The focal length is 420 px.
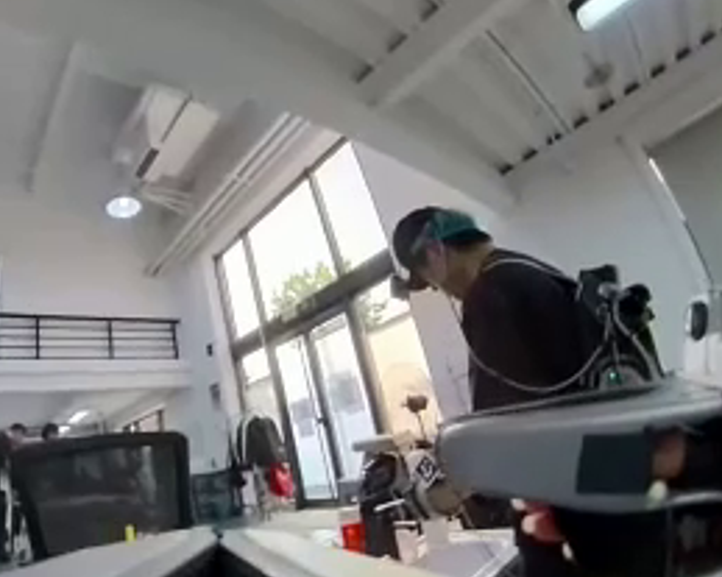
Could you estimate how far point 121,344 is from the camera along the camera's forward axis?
18.398 feet

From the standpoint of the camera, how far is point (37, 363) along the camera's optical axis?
4.319 metres

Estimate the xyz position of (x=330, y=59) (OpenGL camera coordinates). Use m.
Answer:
(-0.102, 1.134, -2.003)

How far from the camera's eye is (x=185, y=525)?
950 mm

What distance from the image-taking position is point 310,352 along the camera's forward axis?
5.281 m

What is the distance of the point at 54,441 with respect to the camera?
77.5 cm

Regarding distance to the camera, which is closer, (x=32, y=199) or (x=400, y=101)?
(x=400, y=101)

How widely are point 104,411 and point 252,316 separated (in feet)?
8.724

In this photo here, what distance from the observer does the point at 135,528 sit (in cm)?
87.4

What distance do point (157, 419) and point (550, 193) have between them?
6091mm

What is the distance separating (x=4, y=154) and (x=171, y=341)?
3.882m

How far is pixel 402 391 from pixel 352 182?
2.403 meters

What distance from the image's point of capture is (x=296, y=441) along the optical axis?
17.463ft

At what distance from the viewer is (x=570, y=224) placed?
3.464 m

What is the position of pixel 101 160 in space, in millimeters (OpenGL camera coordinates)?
(-3590, 1959, -5168)

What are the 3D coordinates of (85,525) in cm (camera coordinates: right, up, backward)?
(-66.9, -61.4, -81.2)

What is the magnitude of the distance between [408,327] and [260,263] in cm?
258.6

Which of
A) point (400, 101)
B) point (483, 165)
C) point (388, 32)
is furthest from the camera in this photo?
point (483, 165)

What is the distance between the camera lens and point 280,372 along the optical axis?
560.5 cm

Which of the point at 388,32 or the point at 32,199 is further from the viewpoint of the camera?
the point at 32,199

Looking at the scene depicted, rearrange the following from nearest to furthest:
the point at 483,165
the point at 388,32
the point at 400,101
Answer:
1. the point at 388,32
2. the point at 400,101
3. the point at 483,165

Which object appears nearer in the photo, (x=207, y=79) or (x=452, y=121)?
(x=207, y=79)

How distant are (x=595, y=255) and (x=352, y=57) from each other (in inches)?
94.95
